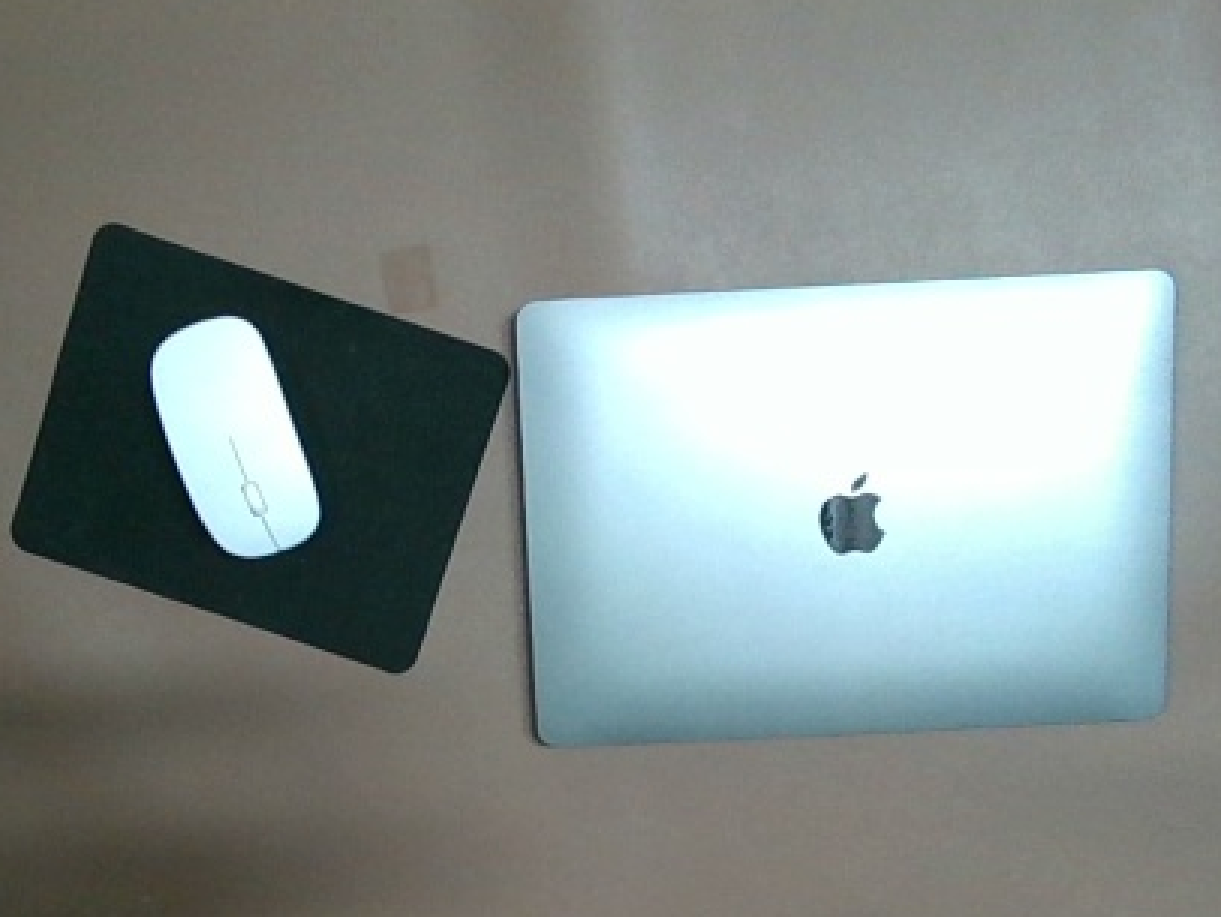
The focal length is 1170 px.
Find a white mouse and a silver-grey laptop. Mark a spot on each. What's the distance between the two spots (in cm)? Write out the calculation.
White mouse: at (218, 392), depth ≈ 53.2 cm
Silver-grey laptop: at (834, 509), depth ≈ 54.8 cm
Offset in the image plane ≈ 29.1 cm
Depth offset = 54.8 − 53.2 = 1.6 cm
Distance = √(offset in the image plane² + depth offset²) = √(29.1² + 1.6²) = 29.1 cm
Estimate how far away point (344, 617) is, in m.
0.57
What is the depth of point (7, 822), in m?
0.58
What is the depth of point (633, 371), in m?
0.54
